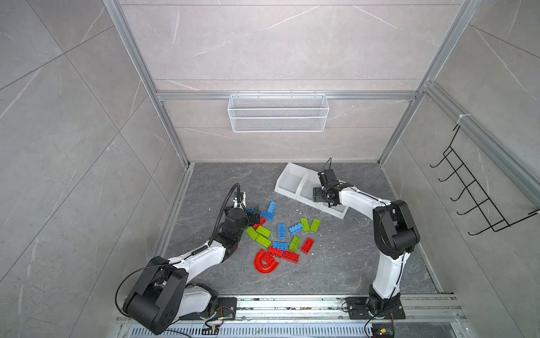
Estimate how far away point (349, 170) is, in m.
1.201
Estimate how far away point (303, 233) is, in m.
0.941
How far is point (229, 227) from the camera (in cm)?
66.7
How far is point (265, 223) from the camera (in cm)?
97.5
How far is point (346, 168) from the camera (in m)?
1.208
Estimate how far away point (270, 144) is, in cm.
118.0
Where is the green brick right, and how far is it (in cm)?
(293, 246), 88.2 cm
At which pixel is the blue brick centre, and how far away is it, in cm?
(282, 235), 92.1 cm
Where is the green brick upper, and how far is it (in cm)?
(265, 232), 92.9 cm
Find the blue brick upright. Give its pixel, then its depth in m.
(271, 208), 0.992 m
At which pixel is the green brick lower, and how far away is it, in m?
(263, 240), 0.905 m
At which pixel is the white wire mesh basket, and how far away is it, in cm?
(308, 115), 89.9 cm
